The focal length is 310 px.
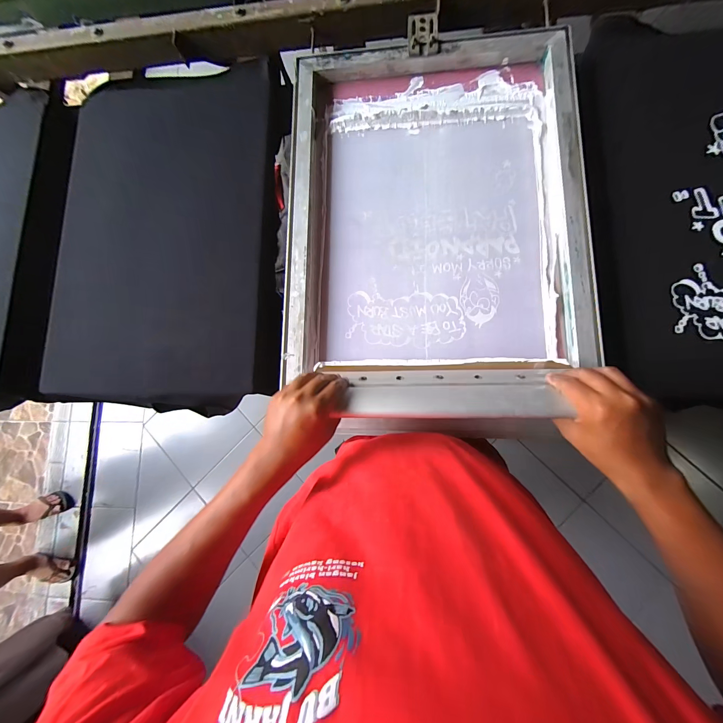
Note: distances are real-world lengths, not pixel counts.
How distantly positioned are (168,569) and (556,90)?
84.1cm

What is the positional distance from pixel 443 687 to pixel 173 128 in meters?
0.83

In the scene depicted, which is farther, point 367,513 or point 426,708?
point 367,513

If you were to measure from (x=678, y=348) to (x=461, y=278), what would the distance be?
329 mm

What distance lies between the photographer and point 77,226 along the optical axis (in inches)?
21.80

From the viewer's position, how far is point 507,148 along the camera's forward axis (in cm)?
51.3

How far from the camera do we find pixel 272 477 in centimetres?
34.5

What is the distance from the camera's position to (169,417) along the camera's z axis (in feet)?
5.25

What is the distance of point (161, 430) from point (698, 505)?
1861 mm

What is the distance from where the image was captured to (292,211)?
517 millimetres

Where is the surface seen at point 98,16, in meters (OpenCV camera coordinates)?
(-0.547, -0.717, 0.642)

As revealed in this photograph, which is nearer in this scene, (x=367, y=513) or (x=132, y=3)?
(x=367, y=513)

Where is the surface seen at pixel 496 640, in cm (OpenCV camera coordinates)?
(7.5, 15.4, 17.1)

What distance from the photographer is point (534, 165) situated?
0.51 metres

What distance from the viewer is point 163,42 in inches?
22.93

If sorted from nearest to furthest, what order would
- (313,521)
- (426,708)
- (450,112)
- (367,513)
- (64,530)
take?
(426,708) < (367,513) < (313,521) < (450,112) < (64,530)

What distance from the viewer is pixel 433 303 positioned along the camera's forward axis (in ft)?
1.62

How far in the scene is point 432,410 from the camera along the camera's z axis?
357mm

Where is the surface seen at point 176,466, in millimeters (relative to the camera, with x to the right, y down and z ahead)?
(-1000, 570, 1673)

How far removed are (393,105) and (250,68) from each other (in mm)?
322

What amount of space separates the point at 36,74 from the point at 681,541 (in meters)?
1.29

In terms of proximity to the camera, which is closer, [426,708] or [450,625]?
[426,708]

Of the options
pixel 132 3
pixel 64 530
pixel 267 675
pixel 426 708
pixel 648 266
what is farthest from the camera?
pixel 64 530
